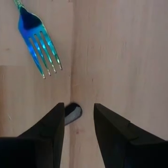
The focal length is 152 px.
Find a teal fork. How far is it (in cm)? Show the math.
Pixel: (38, 50)
Opposite edges: (24, 41), (46, 30)
Size in pixels = √((46 − 24)² + (41 − 30)²) = 25 px
Real size ≈ 2.5 cm
Distance = focal length × real size / size in pixels = 152 × 2.5 / 25 = 15.2 cm
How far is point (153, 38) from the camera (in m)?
0.17
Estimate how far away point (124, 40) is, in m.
0.16
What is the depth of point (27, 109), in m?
0.17
